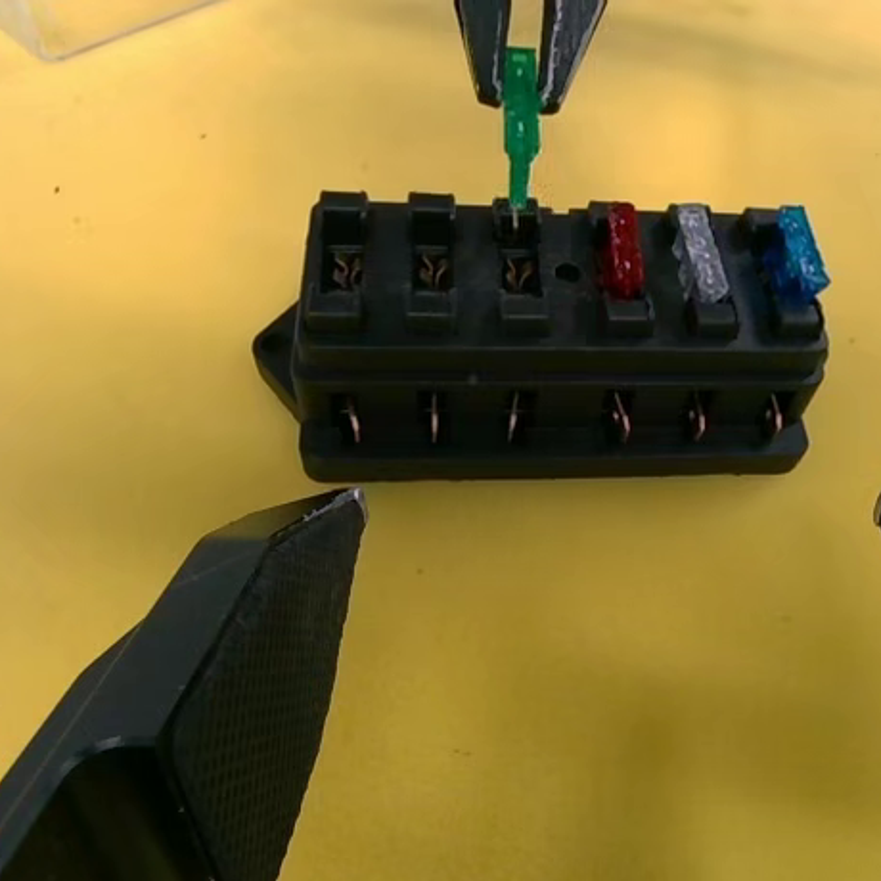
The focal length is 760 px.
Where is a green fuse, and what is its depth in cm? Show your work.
Position in the image: (521, 136)
Endpoints: (521, 48), (521, 215)
Size in pixels = 215 - 48 = 167 px
Actual size ~ 2.7 cm
Distance from the camera = focal length * actual size / size in pixels = 760 * 2.7 / 167 = 12.3 cm
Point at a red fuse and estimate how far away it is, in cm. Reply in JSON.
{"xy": [621, 248], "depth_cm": 13.1}
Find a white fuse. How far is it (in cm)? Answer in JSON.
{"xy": [700, 251], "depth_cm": 13.4}
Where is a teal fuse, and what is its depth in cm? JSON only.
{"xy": [795, 251], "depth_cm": 13.4}
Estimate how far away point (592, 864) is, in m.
0.108
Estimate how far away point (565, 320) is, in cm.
12.8
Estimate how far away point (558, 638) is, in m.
0.126
